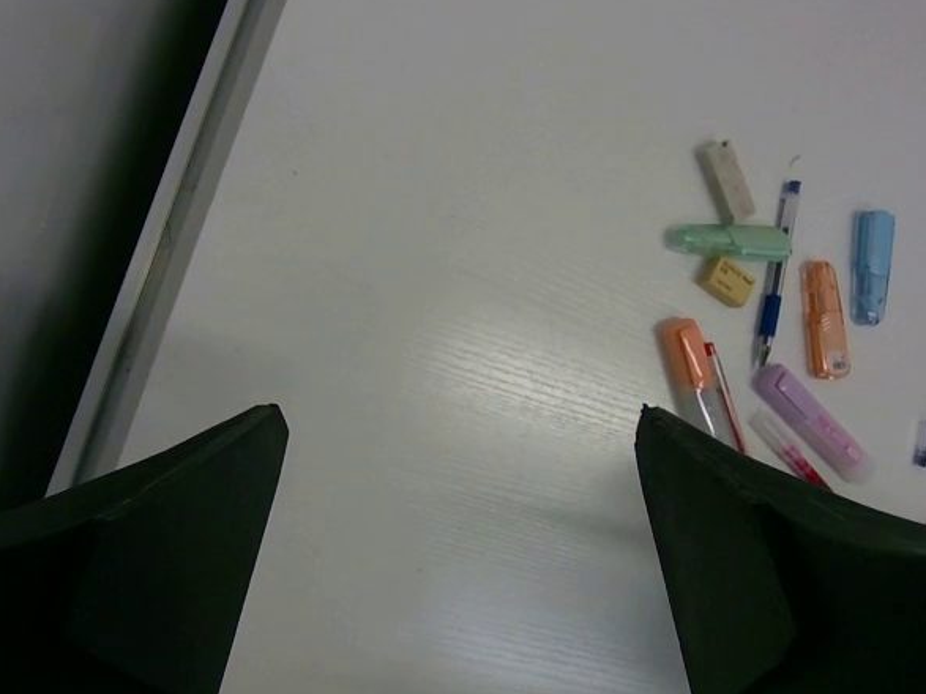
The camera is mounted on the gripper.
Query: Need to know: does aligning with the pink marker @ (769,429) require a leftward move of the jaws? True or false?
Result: false
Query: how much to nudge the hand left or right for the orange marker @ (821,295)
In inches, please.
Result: 9.8 inches right
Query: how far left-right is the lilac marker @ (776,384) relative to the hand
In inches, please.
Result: 8.2 inches right
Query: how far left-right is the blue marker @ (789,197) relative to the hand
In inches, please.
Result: 8.9 inches right
